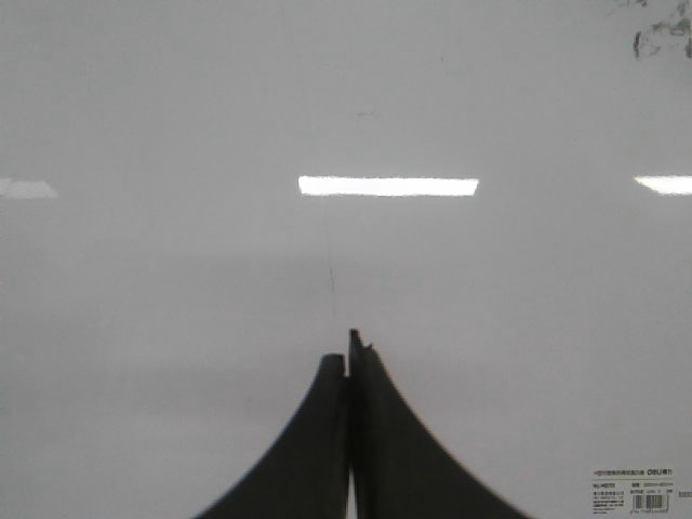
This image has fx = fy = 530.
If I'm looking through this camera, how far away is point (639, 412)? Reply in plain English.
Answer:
About 30 cm from the camera.
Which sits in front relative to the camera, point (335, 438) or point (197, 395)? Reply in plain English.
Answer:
Point (335, 438).
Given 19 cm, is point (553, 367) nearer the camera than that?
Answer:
No.
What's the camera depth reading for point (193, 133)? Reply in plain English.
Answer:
Its depth is about 31 cm.
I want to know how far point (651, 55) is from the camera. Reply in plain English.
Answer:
Somewhere near 30 cm.
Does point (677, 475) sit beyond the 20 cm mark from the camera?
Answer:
Yes.
